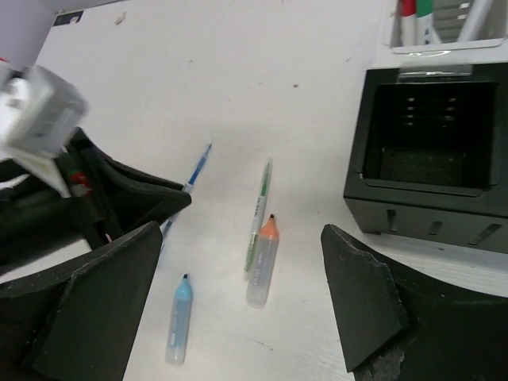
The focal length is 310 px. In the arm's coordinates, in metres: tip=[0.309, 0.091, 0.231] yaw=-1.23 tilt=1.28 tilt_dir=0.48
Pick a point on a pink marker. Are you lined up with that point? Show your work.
Pink marker: at (408, 11)
Going straight down, the gripper lands at: (331, 276)
Gap right in the image ~ 0.106 m
Gap up in the image ~ 0.202 m
Image right, in the arm's axes = (cos(yaw), sin(yaw)) = (cos(-1.23), sin(-1.23)) = (0.334, -0.942)
Image up, in the arm's axes = (-sin(yaw), cos(yaw)) = (0.942, 0.334)
Move = gap right * image right + gap up * image up = 0.106 * (0.334, -0.942) + 0.202 * (0.942, 0.334) = (0.226, -0.032) m
New position = tip + move = (0.309, 0.091) + (0.226, -0.032) = (0.535, 0.059) m
Distance to move = sqrt(0.226**2 + (-0.032)**2) = 0.228 m
Lined up (within 0.02 m)? 0.228 >= 0.02, so no
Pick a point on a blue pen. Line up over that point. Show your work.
Blue pen: at (196, 171)
Going straight down, the gripper lands at: (331, 276)
Gap right in the image ~ -0.181 m
Gap up in the image ~ 0.154 m
Image right, in the arm's axes = (cos(yaw), sin(yaw)) = (cos(-1.23), sin(-1.23)) = (0.334, -0.942)
Image up, in the arm's axes = (-sin(yaw), cos(yaw)) = (0.942, 0.334)
Move = gap right * image right + gap up * image up = -0.181 * (0.334, -0.942) + 0.154 * (0.942, 0.334) = (0.085, 0.222) m
New position = tip + move = (0.309, 0.091) + (0.085, 0.222) = (0.394, 0.313) m
Distance to move = sqrt(0.085**2 + 0.222**2) = 0.238 m
Lined up to begin with (within 0.02 m)? 0.238 >= 0.02, so no
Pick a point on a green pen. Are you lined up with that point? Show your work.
Green pen: at (267, 174)
Going straight down, the gripper lands at: (331, 276)
Gap right in the image ~ -0.071 m
Gap up in the image ~ 0.130 m
Image right, in the arm's axes = (cos(yaw), sin(yaw)) = (cos(-1.23), sin(-1.23)) = (0.334, -0.942)
Image up, in the arm's axes = (-sin(yaw), cos(yaw)) = (0.942, 0.334)
Move = gap right * image right + gap up * image up = -0.071 * (0.334, -0.942) + 0.130 * (0.942, 0.334) = (0.099, 0.110) m
New position = tip + move = (0.309, 0.091) + (0.099, 0.110) = (0.408, 0.201) m
Distance to move = sqrt(0.099**2 + 0.110**2) = 0.148 m
Lined up (within 0.02 m)? 0.148 >= 0.02, so no
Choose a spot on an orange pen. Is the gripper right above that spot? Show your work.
Orange pen: at (259, 277)
Going straight down, the gripper lands at: (331, 276)
Gap right in the image ~ -0.078 m
Gap up in the image ~ 0.001 m
Image right, in the arm's axes = (cos(yaw), sin(yaw)) = (cos(-1.23), sin(-1.23)) = (0.334, -0.942)
Image up, in the arm's axes = (-sin(yaw), cos(yaw)) = (0.942, 0.334)
Move = gap right * image right + gap up * image up = -0.078 * (0.334, -0.942) + 0.001 * (0.942, 0.334) = (-0.025, 0.074) m
New position = tip + move = (0.309, 0.091) + (-0.025, 0.074) = (0.284, 0.165) m
Distance to move = sqrt((-0.025)**2 + 0.074**2) = 0.078 m
Lined up (within 0.02 m)? 0.078 >= 0.02, so no
